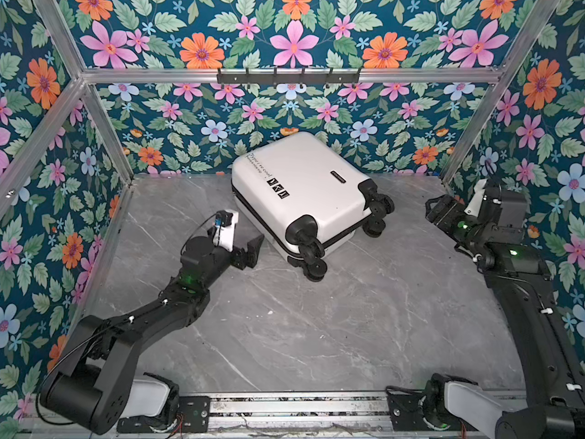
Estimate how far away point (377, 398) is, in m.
0.784
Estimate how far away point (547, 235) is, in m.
0.827
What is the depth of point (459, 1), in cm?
81.3
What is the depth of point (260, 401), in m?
0.782
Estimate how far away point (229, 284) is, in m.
0.957
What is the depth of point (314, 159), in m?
0.994
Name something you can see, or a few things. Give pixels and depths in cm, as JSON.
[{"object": "white hard-shell suitcase", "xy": [302, 190], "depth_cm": 90.1}]
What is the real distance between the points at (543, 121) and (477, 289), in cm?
47.2
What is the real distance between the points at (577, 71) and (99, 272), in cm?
133.7
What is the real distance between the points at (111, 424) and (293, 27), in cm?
89.7
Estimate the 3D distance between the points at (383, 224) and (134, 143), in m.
0.875
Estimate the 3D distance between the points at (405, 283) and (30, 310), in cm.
97.4
